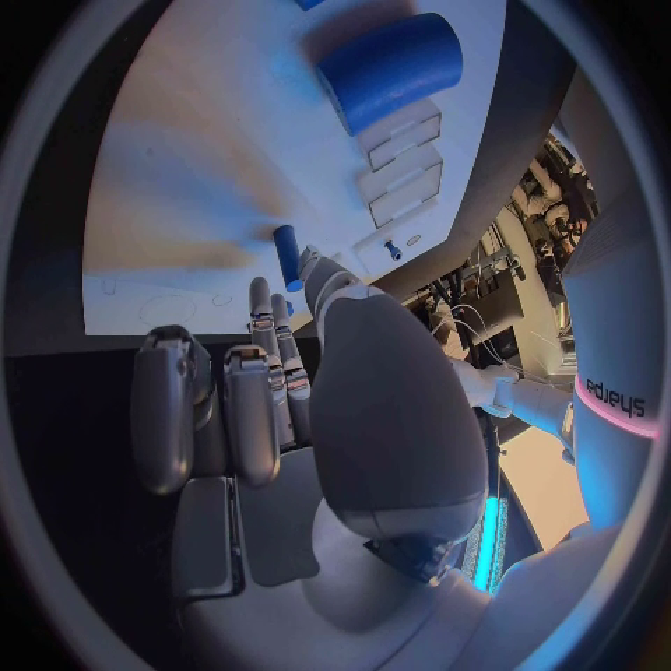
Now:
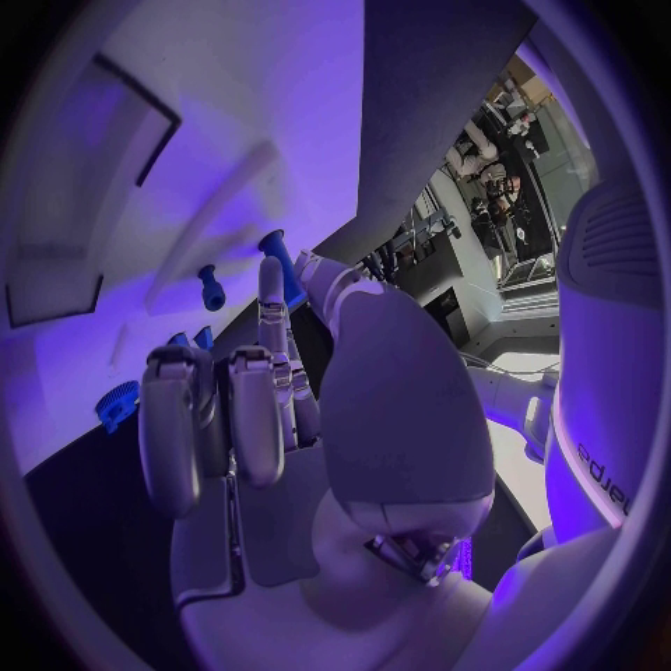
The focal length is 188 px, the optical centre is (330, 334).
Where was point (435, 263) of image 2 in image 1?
[497, 300]
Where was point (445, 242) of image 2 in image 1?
[508, 281]
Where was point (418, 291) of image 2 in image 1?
[479, 325]
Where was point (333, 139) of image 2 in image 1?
[451, 200]
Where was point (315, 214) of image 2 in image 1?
[431, 233]
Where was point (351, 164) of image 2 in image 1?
[454, 210]
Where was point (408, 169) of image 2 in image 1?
[480, 214]
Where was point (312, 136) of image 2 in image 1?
[445, 198]
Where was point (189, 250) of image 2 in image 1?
[392, 230]
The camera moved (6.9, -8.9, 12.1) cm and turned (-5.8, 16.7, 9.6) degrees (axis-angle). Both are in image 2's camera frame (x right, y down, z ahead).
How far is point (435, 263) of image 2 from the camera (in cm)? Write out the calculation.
Match in image 1: (497, 300)
Lens distortion: too large to triangulate
Estimated depth ≈ 128.0 cm
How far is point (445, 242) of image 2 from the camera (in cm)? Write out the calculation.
Match in image 1: (508, 281)
Lens distortion: too large to triangulate
Estimated depth ≈ 124.4 cm
